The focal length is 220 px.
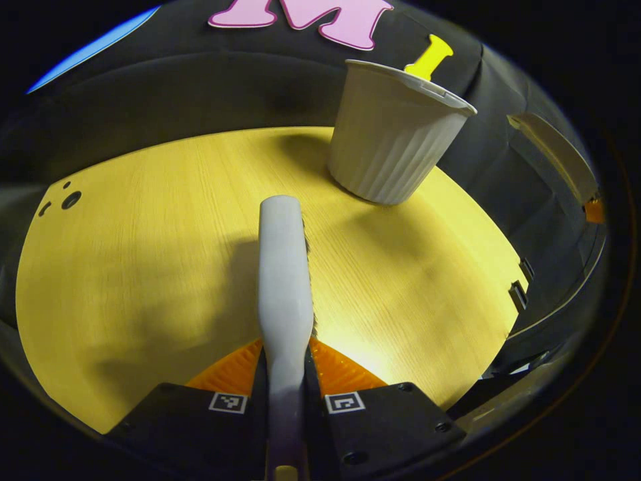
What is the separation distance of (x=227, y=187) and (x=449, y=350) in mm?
446

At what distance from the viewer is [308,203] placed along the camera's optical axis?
1.058 ft

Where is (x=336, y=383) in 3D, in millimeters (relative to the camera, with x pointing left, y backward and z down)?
(-13, -90, 86)

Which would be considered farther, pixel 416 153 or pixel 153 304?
pixel 416 153

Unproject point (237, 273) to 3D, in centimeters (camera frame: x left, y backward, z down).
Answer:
(9.3, -22.4, 4.2)

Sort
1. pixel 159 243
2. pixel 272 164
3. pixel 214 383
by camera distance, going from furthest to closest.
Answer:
pixel 272 164, pixel 159 243, pixel 214 383

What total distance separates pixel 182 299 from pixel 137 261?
0.085 m

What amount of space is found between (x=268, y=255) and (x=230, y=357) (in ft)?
0.271

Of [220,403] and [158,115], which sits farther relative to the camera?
[158,115]

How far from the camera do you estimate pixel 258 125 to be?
15.82 inches

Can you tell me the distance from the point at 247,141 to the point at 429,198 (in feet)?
1.394

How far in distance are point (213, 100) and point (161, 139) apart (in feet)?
0.453

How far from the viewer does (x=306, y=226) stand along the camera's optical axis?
0.964 feet

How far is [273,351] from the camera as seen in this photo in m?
0.108

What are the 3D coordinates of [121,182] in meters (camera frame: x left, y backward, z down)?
(0.336, -0.236, -0.123)

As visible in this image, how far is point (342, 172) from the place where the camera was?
0.346 meters

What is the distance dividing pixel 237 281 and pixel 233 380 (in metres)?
0.147

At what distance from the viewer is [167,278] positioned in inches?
7.52

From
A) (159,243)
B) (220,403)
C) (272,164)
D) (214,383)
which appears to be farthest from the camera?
(272,164)

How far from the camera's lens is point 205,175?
297 millimetres

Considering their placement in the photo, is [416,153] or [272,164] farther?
[272,164]

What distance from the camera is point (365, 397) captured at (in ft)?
0.230

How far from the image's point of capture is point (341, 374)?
99 mm
